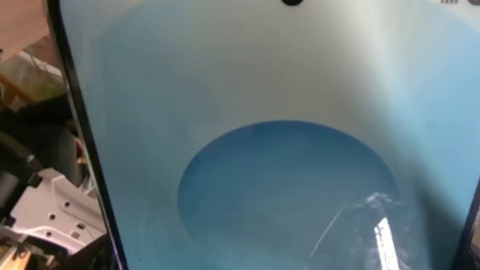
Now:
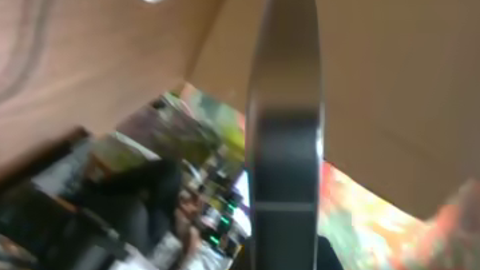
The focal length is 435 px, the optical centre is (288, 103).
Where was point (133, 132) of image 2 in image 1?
[53, 58]
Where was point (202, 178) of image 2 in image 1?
hidden
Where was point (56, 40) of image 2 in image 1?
out of view
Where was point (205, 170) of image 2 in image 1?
hidden
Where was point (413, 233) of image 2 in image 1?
hidden
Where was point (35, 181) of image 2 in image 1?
out of view
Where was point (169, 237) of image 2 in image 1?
hidden
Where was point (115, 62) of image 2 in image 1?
out of view
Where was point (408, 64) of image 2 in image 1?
out of view
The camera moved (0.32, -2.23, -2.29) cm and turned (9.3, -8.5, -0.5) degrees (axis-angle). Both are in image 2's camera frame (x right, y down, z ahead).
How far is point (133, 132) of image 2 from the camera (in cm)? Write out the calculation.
In image 1: (53, 58)
Lens distortion: small
With the camera's turn undone = (53, 58) rotated by (-9.3, 8.5, 0.5) degrees = (132, 128)
Parallax in y = 128 - 132 = -4 px, too small to triangulate
Depth by eye ≈ 231.5 cm
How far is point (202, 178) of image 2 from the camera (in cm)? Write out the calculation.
In image 1: hidden, so can't triangulate
Depth by eye ≈ 229.2 cm
